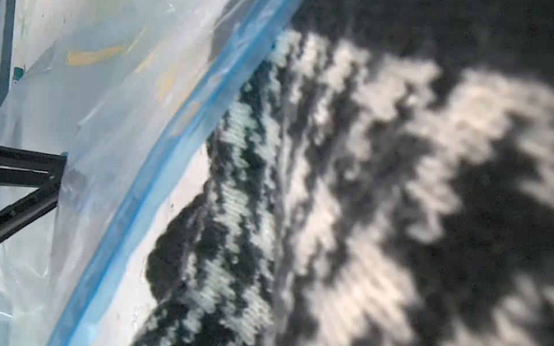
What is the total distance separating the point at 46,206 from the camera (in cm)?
28.5

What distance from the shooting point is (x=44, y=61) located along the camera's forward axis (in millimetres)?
485

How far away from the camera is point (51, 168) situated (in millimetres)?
280

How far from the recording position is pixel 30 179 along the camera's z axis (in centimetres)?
26.9
